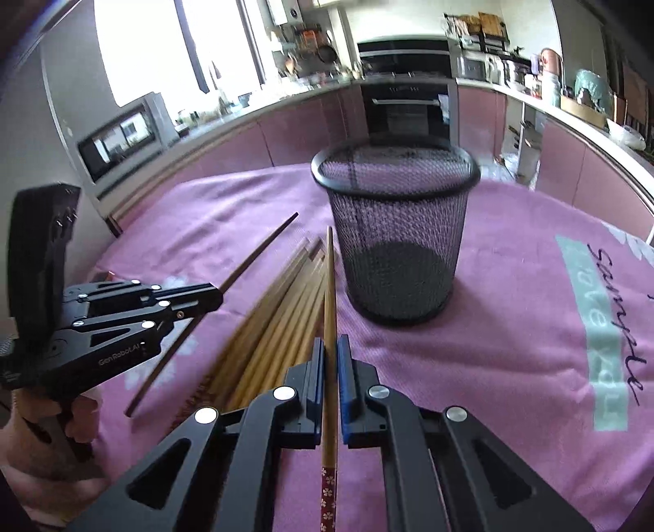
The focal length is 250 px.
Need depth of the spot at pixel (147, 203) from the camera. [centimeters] The estimated depth of the spot at pixel (147, 203) from the camera is 52.7 centimeters.
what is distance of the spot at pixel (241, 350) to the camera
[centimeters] From where the picture was taken, the spot at pixel (241, 350) is about 16.1 centimeters away.
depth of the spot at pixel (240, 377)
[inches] From where the picture was taken, the spot at pixel (240, 377) is about 5.8 inches away.
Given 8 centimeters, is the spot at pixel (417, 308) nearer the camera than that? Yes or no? No.
